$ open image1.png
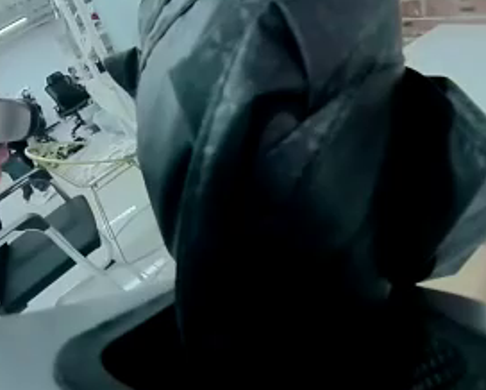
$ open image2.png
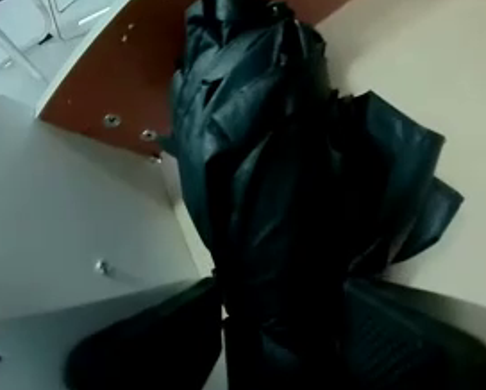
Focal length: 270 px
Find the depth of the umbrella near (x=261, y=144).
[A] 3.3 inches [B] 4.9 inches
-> A
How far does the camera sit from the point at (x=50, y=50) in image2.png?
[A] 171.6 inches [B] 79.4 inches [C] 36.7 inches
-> C
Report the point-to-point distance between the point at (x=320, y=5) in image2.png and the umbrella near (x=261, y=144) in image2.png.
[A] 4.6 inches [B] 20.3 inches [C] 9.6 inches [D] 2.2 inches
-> A
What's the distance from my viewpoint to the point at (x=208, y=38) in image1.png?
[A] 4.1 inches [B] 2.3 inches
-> B
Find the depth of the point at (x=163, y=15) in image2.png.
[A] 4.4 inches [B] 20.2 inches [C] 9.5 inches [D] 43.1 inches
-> A
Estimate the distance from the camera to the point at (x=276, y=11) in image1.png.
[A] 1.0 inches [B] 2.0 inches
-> B
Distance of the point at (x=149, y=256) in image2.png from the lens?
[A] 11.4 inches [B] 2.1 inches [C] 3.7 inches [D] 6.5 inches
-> D
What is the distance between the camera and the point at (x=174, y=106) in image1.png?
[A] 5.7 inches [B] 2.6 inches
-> B
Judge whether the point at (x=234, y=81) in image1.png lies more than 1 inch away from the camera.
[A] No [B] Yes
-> B
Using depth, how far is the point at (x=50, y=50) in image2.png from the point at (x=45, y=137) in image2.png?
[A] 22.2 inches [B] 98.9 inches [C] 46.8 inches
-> C
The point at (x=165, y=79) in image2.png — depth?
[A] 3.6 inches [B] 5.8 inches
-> B
